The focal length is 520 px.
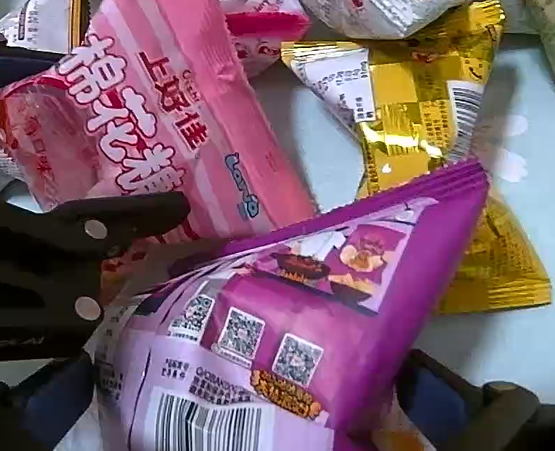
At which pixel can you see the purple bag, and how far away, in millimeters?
(276, 334), 107 millimeters

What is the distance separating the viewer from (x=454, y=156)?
16.1 cm

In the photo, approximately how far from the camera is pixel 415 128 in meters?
0.16

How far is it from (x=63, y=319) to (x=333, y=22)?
0.14 metres

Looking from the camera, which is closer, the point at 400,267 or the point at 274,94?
the point at 400,267

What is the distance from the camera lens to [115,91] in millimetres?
162

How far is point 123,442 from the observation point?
112 mm

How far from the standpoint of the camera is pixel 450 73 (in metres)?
0.16

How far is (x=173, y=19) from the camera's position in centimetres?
17.0

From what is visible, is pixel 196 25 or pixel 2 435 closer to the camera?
pixel 2 435

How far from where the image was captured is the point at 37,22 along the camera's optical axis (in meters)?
0.22

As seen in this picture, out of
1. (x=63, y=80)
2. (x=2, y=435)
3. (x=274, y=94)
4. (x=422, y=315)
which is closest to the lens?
(x=2, y=435)

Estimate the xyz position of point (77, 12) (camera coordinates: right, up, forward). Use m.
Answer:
(-0.096, 0.105, 0.228)

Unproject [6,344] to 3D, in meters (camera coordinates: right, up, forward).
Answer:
(-0.064, -0.028, 0.110)

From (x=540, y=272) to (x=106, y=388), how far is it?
0.15m

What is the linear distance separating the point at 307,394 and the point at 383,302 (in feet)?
0.08

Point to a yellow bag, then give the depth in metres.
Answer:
[424,108], 0.161 metres

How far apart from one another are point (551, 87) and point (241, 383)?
0.18 m

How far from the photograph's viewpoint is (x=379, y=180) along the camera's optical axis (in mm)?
164
